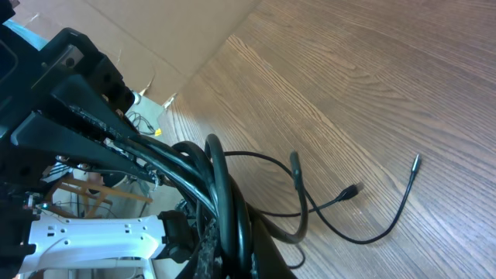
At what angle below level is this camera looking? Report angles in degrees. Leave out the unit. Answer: 48
